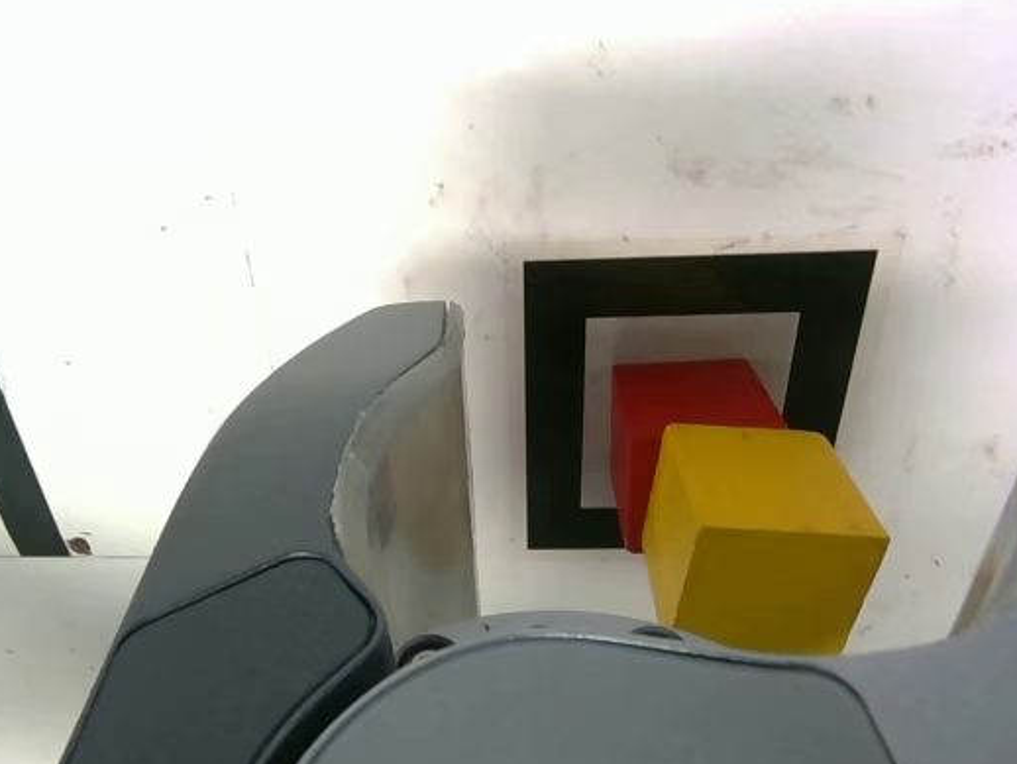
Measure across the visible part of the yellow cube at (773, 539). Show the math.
Physical span ≈ 5.6 cm
Opposite edges: (644, 518), (882, 558)
Apparent span = √((882 - 644)² + (558 - 518)²) = 241 px
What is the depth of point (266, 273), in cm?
22.3
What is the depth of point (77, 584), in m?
0.291
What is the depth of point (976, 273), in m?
0.212
